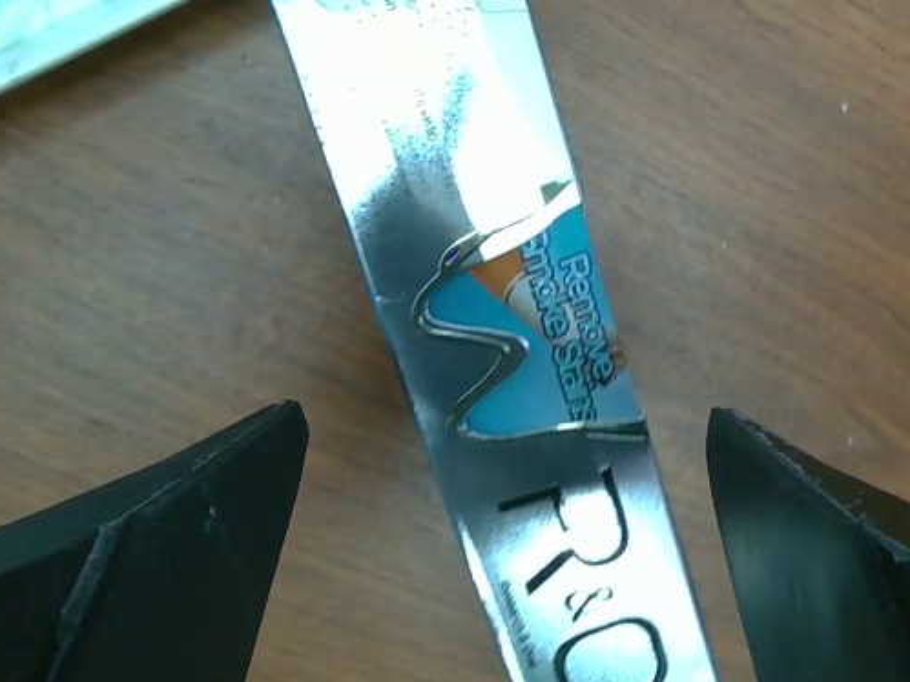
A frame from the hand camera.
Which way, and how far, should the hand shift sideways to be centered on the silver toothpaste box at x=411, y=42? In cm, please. My estimate is 1.6 cm left.
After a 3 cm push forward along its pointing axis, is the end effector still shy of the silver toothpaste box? Yes.
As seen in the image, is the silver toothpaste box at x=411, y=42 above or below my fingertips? In the image, the silver toothpaste box at x=411, y=42 is above the fingertips.
